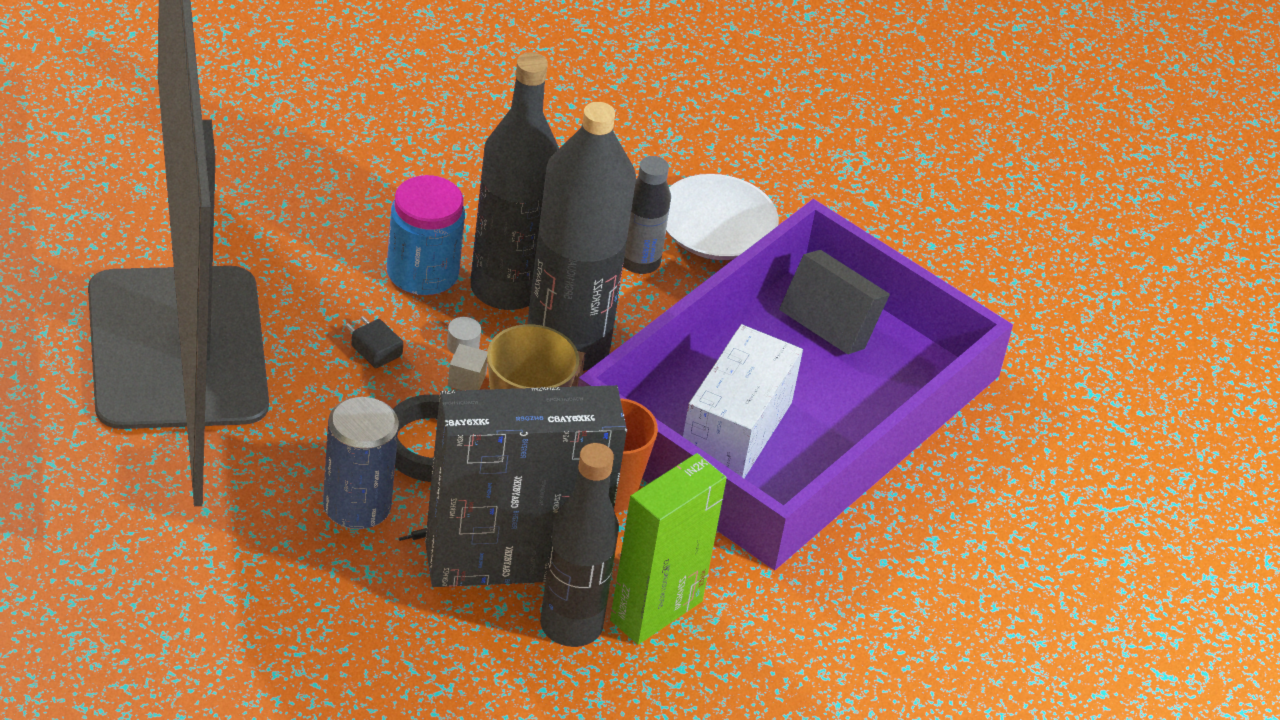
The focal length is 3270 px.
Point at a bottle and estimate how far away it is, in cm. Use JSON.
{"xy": [513, 193], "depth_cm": 325.7}
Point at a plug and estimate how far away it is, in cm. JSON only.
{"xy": [376, 342], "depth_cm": 328.2}
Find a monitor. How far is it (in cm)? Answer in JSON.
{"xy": [148, 295], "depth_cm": 331.2}
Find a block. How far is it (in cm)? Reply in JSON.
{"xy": [467, 368], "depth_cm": 326.0}
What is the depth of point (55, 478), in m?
3.137
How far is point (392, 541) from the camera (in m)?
3.129
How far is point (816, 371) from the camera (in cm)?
335.3
